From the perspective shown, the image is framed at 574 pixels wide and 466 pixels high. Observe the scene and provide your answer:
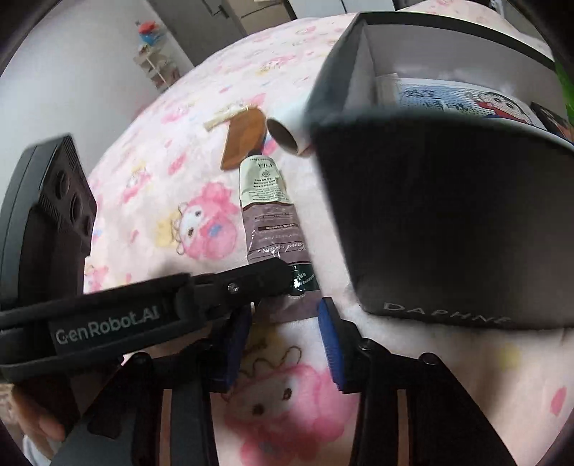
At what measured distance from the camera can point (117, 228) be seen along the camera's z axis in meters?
0.258

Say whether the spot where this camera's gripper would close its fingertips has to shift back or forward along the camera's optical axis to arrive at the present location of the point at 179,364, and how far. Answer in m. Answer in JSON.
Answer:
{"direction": "back", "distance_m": 0.066}

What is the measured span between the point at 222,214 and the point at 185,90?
66.7 centimetres

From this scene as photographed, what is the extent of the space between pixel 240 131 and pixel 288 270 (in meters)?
0.207

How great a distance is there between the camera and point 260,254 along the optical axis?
12.9 cm

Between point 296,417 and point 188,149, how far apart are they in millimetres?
332

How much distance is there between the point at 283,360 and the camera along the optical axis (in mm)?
115

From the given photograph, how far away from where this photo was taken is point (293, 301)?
0.398ft

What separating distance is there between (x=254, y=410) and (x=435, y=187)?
0.462 ft

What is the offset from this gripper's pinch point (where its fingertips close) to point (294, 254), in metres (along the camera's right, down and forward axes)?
(0.005, -0.031, 0.001)

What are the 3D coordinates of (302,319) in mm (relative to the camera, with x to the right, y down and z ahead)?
(11, 42, 121)

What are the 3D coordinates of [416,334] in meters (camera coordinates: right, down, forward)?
(0.072, 0.049, 0.098)

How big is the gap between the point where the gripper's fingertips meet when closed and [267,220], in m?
0.055

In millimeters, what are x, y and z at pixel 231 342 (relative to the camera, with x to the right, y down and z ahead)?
(-21, 40, 83)

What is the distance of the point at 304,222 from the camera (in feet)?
0.513

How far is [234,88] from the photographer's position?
37.1cm

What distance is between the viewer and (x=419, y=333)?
0.097 meters

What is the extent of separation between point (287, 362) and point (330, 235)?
8.4 centimetres

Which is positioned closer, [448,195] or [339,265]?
[448,195]

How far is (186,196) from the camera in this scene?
223 millimetres

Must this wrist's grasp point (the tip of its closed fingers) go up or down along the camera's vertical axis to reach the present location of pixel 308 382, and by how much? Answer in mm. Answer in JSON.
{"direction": "down", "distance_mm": 39}

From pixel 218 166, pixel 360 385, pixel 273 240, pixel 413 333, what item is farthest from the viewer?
pixel 218 166

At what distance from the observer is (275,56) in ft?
1.397

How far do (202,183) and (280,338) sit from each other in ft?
0.591

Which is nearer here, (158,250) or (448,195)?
(448,195)

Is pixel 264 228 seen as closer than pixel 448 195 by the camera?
No

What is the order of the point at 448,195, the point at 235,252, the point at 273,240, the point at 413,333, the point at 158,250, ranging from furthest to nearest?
the point at 158,250 → the point at 235,252 → the point at 273,240 → the point at 413,333 → the point at 448,195
